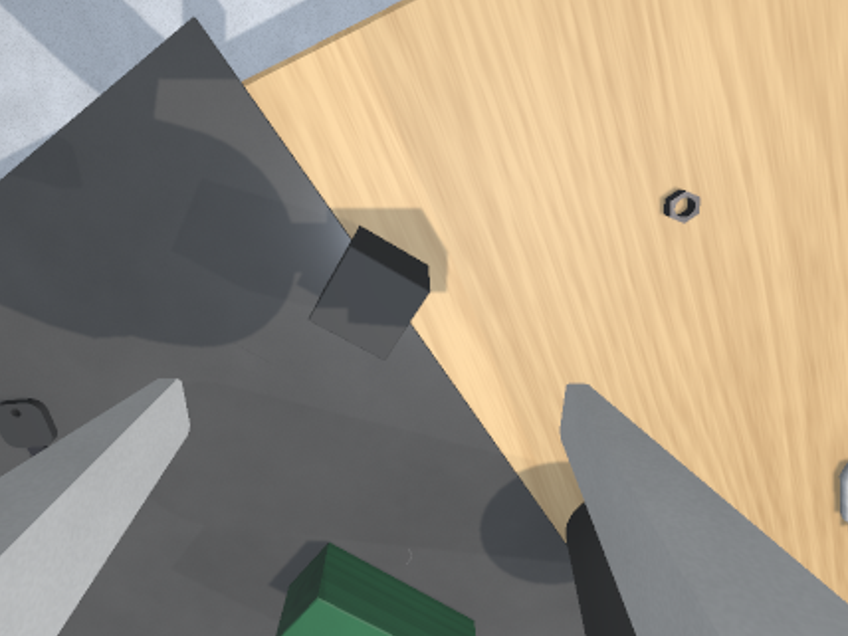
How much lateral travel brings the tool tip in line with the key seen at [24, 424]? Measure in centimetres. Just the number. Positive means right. -15.2
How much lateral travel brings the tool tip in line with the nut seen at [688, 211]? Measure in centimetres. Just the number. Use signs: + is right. 10.2
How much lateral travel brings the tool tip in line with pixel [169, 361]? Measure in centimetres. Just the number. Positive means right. -8.8
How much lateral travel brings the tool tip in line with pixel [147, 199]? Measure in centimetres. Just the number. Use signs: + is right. -8.4
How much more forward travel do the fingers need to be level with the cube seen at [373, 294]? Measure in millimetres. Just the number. 48
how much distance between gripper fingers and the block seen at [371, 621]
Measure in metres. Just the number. 0.149
